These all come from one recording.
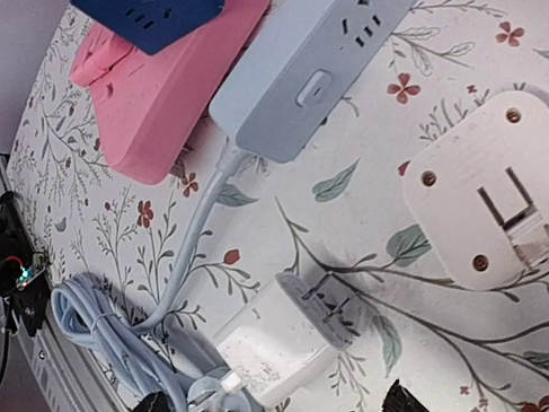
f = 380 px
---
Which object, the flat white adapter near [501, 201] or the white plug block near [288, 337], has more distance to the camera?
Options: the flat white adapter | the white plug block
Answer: the white plug block
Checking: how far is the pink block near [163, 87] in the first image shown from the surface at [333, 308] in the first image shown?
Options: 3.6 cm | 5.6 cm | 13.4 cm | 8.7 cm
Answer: 13.4 cm
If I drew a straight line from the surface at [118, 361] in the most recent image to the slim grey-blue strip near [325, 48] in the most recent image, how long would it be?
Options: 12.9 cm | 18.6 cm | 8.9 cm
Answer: 18.6 cm
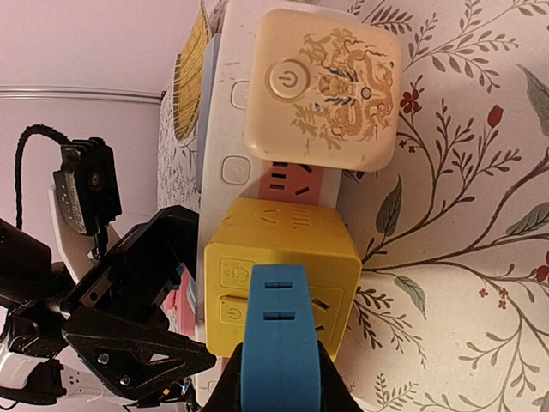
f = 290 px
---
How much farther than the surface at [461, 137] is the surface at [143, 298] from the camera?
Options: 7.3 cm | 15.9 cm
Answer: 7.3 cm
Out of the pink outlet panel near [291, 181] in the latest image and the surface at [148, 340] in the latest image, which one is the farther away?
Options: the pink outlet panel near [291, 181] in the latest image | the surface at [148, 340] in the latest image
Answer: the pink outlet panel near [291, 181] in the latest image
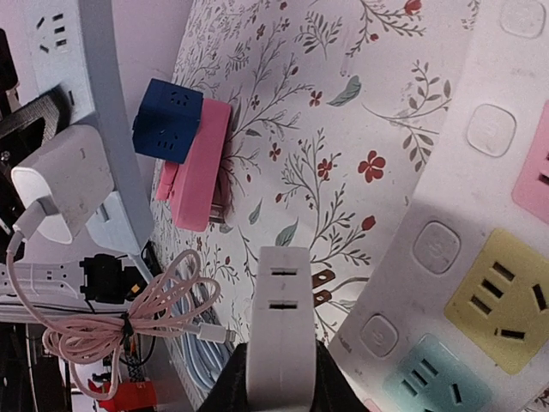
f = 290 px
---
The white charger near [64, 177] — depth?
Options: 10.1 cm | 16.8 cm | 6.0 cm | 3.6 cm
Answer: 10.1 cm
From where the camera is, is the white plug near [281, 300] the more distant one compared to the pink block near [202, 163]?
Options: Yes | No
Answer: No
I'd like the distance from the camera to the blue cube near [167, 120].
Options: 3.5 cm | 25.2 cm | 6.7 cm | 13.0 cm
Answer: 25.2 cm
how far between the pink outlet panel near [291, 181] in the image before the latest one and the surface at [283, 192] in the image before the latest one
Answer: 0.8 cm
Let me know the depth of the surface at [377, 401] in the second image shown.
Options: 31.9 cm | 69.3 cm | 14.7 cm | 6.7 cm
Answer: 14.7 cm
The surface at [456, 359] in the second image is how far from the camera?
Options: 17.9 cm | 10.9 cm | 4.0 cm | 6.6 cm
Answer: 10.9 cm
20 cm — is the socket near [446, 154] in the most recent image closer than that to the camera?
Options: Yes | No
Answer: Yes
